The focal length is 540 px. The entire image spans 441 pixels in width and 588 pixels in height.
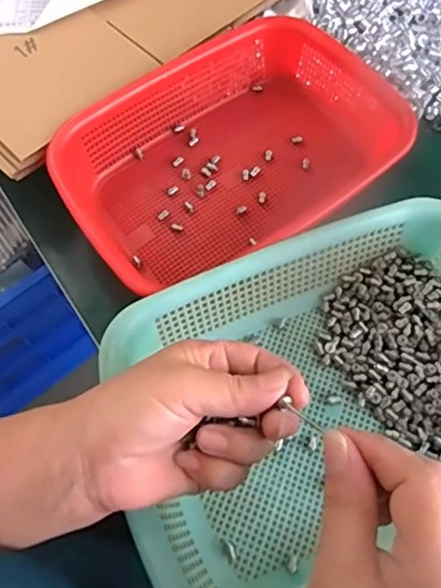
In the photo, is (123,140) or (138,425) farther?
(123,140)

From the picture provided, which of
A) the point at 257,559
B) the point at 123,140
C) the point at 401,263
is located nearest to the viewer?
the point at 257,559

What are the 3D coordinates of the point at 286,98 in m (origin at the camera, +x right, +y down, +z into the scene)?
(0.068, -0.200, 0.528)

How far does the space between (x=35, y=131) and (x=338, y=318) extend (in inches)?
11.89

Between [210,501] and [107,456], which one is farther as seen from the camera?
[210,501]

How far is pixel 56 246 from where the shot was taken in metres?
0.511

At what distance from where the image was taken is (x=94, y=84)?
483 mm

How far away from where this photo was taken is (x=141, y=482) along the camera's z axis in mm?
294

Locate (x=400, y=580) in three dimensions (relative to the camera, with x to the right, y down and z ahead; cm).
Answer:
(7.0, 11.0, 22.9)

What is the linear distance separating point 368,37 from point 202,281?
1.137 feet

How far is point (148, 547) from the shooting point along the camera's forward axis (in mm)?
331

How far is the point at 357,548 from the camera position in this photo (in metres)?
0.243

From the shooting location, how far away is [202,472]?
0.298 m

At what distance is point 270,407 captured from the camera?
0.973ft

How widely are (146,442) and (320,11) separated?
0.484m

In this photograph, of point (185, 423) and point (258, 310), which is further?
point (258, 310)

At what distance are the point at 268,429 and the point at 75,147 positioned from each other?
30.7 cm

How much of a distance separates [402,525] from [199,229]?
30.3 cm

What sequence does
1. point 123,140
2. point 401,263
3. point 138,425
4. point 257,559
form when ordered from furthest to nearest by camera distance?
point 123,140, point 401,263, point 257,559, point 138,425

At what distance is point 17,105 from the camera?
467 millimetres

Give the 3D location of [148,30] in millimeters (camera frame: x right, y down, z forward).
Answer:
(-72, -265, 509)

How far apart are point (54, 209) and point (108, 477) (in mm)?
297

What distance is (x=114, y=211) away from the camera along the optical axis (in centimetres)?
50.2
